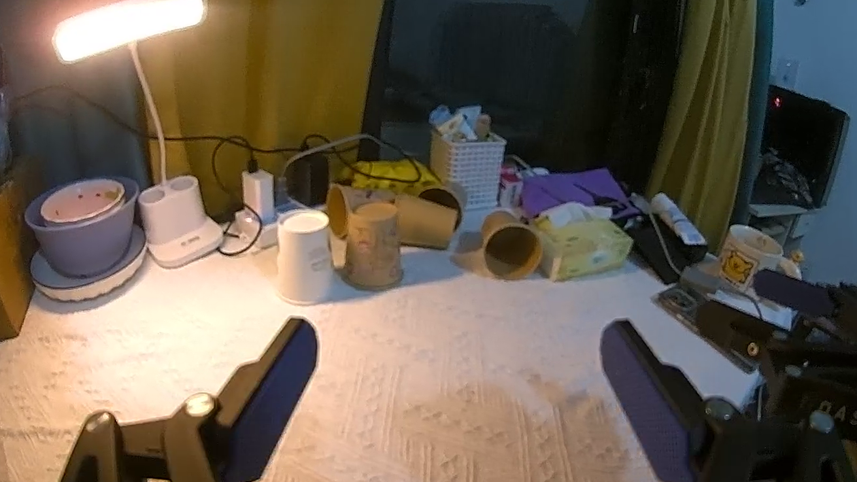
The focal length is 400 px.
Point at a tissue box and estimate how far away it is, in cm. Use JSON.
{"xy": [580, 248], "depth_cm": 47.8}
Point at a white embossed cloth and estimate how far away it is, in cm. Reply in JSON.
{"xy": [460, 461], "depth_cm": 25.2}
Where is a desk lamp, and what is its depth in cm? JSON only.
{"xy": [181, 234], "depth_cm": 43.1}
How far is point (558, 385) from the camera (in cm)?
33.0
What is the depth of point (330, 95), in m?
0.530
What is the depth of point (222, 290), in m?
0.381
